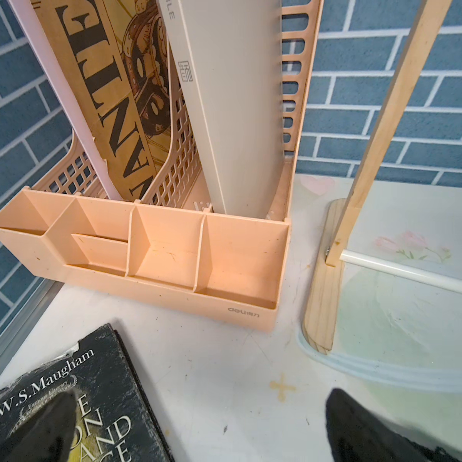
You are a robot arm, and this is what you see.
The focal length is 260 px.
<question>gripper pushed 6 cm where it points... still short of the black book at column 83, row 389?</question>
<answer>yes</answer>
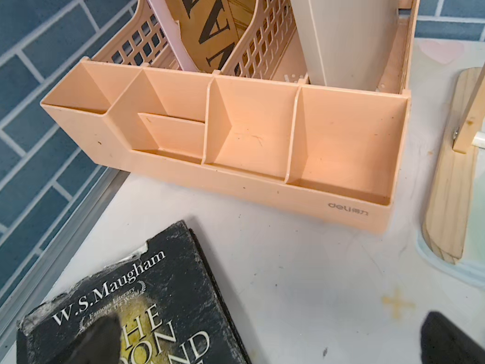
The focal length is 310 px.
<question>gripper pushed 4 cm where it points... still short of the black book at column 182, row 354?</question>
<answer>yes</answer>
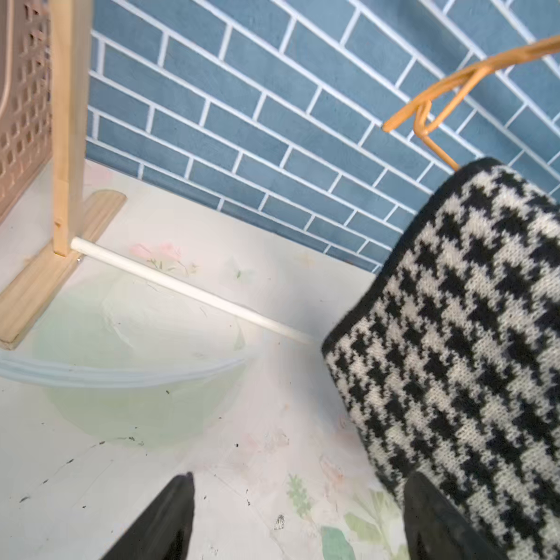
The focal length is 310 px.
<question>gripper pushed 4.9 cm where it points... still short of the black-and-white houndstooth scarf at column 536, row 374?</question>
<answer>yes</answer>
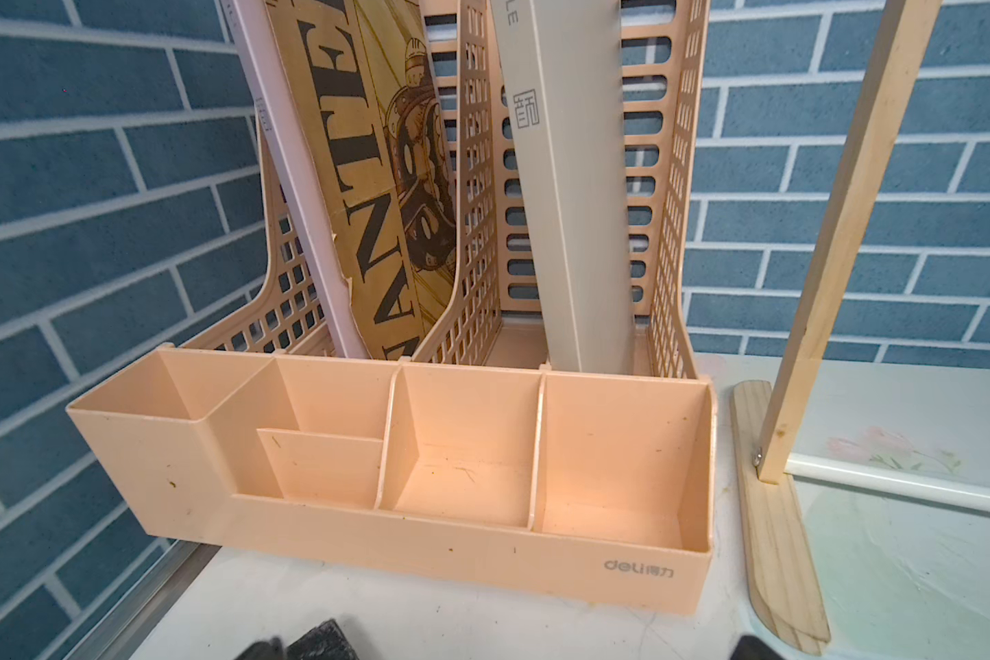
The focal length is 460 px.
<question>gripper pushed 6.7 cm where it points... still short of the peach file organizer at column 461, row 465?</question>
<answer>yes</answer>
